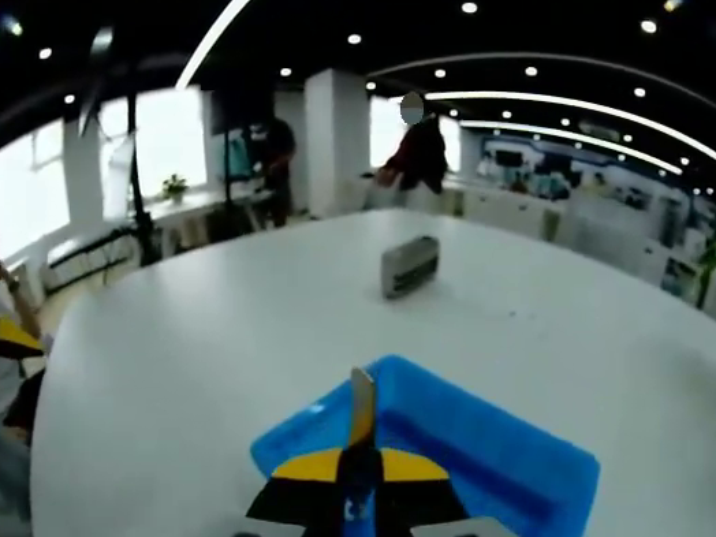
> Find a grey block. Give the pixel, then the depth in inches. Don't guess: give "NOT_FOUND" if it isn't shown.
(407, 264), 15.7 in
